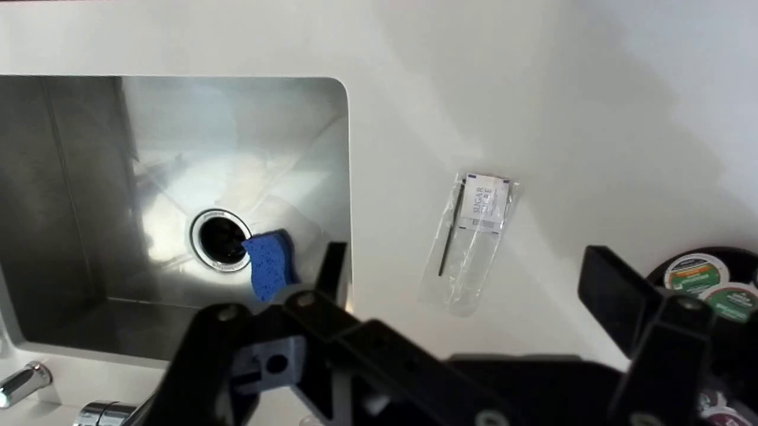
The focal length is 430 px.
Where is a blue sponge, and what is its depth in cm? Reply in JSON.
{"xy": [269, 246], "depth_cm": 72.2}
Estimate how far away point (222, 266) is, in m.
0.780
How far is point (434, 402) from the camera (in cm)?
7.2
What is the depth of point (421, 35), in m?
0.426
